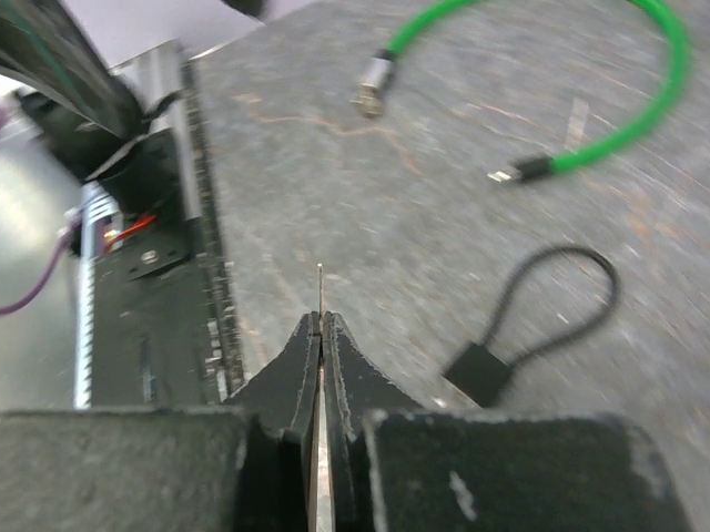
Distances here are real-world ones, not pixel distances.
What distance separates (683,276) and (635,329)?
49 millimetres

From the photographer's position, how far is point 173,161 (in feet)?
1.645

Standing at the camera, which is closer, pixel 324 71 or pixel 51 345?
pixel 51 345

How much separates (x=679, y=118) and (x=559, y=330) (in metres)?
0.205

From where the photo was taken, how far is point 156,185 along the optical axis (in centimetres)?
44.6

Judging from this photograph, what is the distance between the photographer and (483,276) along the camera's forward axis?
1.139 ft

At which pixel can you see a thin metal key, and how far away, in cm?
(321,290), 37.2 cm

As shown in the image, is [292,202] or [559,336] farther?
[292,202]

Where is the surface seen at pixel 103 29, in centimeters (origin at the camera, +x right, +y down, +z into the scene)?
(-34.1, -32.2, 62.7)

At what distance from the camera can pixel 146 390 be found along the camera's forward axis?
359mm

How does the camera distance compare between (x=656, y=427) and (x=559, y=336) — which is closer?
(x=656, y=427)

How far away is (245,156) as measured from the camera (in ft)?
1.593

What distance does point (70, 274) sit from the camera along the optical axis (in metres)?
0.455

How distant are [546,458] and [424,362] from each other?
0.298m

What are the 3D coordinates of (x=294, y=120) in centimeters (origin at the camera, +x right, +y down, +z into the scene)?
(-6.4, -15.3, 49.8)

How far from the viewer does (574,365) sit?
300 millimetres

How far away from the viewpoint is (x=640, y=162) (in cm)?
36.6

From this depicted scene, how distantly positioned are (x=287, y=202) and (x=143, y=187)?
5.38 inches
